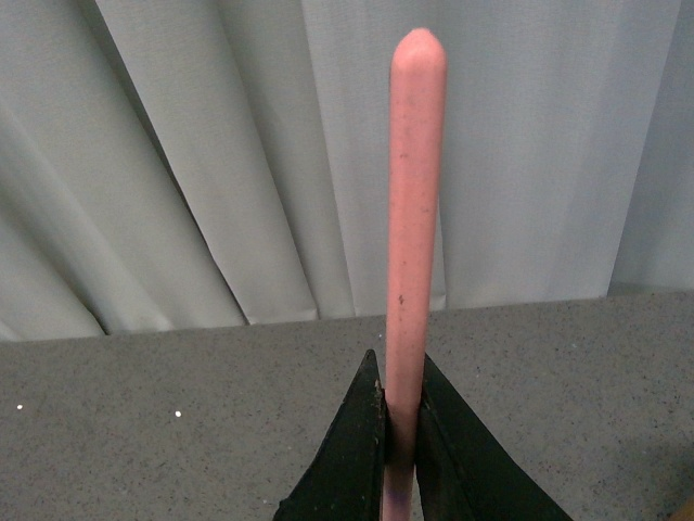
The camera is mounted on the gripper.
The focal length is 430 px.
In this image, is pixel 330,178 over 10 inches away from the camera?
Yes.
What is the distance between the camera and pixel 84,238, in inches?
Roughly 17.1 inches.
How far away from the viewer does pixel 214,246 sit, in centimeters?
Roughly 40.3 centimeters.
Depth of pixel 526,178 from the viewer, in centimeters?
Roughly 36.7 centimeters.
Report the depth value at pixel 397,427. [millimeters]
Roughly 82 millimeters.
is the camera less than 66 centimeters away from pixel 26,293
Yes.
